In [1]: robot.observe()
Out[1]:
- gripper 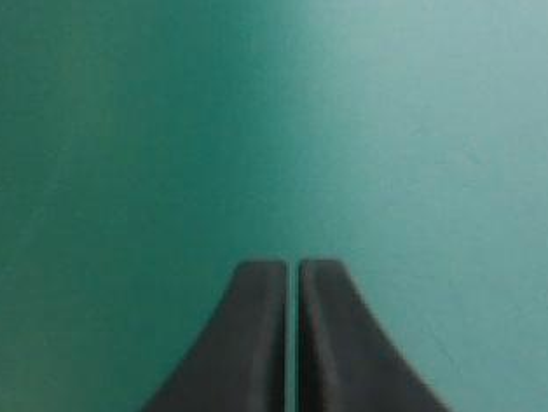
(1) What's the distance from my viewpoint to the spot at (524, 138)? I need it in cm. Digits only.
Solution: 39.4
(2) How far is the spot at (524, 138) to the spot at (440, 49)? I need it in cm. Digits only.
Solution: 8.0
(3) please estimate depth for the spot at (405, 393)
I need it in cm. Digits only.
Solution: 8.5
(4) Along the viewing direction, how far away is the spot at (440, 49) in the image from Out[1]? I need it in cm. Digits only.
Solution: 44.9
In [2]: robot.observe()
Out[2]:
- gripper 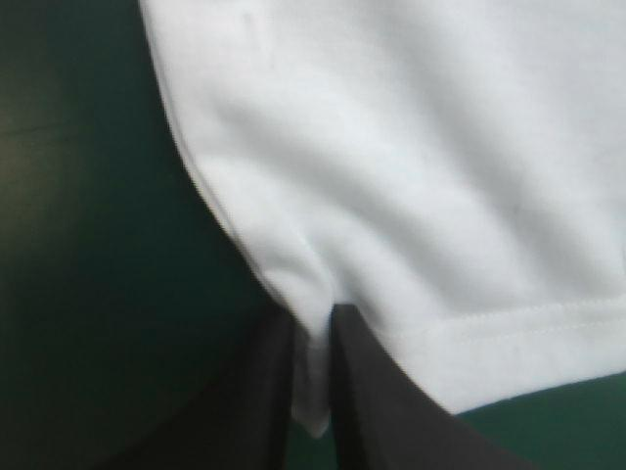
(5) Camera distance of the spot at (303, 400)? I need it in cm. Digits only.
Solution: 11.6
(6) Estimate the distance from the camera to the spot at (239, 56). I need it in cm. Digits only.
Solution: 9.7
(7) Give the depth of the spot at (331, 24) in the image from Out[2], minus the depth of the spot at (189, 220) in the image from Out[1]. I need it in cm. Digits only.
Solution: -27.6
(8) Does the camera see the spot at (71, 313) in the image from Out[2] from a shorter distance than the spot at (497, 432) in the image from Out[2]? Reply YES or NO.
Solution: YES
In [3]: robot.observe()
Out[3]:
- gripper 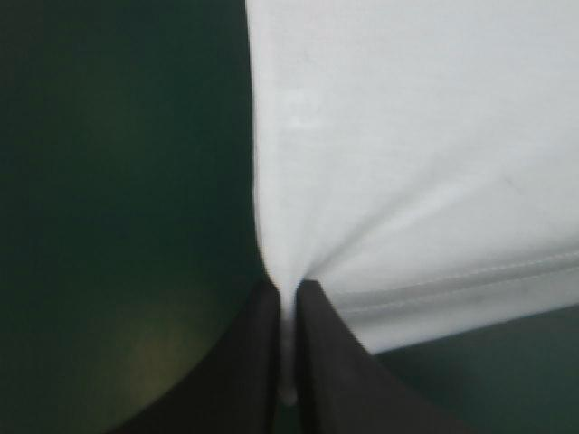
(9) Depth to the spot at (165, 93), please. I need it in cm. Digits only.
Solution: 22.3
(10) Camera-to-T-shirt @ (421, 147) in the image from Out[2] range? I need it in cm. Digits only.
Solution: 11.1
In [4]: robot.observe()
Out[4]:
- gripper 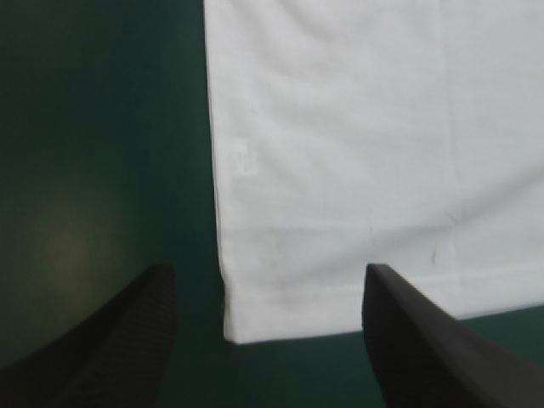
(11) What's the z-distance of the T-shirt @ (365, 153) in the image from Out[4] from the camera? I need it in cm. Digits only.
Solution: 22.3
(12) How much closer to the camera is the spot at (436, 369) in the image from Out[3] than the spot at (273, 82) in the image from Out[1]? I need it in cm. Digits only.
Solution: 26.6
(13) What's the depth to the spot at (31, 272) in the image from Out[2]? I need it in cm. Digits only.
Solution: 10.0
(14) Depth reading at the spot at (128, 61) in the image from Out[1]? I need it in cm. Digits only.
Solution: 46.8
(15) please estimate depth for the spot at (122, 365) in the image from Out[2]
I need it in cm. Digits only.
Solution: 11.0
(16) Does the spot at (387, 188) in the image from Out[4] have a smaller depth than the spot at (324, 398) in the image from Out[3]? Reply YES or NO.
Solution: NO
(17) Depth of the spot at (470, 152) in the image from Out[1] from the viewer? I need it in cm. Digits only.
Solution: 39.1
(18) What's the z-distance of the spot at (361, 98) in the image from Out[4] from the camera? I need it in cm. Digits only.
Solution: 22.5
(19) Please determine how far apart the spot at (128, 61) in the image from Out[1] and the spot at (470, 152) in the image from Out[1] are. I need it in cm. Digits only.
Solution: 19.4
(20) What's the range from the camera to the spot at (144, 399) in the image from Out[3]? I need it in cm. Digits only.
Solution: 18.8
